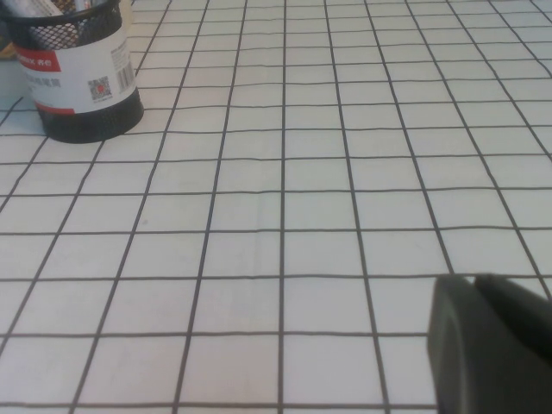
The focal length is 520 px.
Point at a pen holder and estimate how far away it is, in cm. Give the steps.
Pixel: (82, 82)
Opposite edges: (24, 76), (129, 53)
Size in the image = √((129 - 24)² + (76 - 53)²) = 107 px
True size ≈ 7.7 cm
Depth = focal length × true size / size in the image = 520 × 7.7 / 107 = 37.4 cm
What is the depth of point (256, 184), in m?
0.36
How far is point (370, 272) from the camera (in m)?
0.30
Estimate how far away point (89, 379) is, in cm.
25.4
